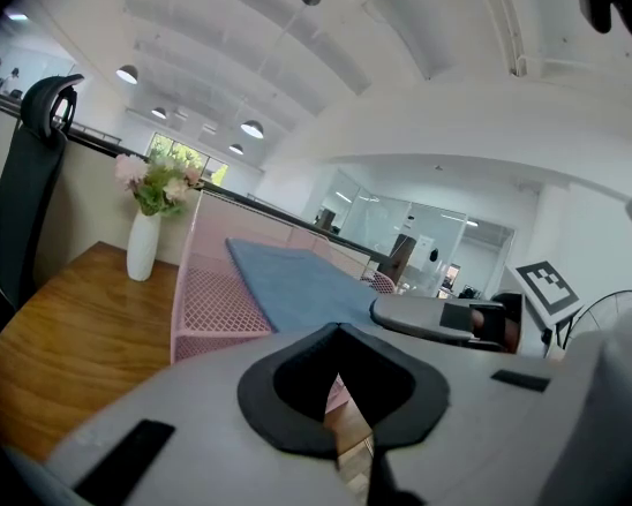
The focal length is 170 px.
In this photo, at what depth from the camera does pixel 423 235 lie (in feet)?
10.055

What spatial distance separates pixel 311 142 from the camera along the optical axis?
3.316 m

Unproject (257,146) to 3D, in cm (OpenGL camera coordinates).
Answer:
(-194.0, 334.1, -493.1)

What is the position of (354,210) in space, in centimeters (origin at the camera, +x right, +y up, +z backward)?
(94.9, 105.9, -414.7)

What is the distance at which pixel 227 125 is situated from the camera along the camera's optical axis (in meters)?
4.253

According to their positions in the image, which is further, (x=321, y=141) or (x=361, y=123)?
(x=321, y=141)

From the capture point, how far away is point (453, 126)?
3.789ft

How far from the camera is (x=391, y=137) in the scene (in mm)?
1766

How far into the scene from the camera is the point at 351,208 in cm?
409.7

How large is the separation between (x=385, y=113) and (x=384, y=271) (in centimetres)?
221.6

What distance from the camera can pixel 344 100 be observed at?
276.9 cm

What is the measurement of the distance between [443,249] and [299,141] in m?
4.074

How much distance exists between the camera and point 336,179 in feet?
12.090

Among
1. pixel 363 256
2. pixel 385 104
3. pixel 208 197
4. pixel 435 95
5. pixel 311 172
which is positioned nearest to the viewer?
pixel 208 197

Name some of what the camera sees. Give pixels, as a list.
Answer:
- notebook (296,284)
- organizer (216,302)

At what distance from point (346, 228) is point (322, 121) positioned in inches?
100.91

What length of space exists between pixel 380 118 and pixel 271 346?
2.889m

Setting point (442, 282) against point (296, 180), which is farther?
point (296, 180)
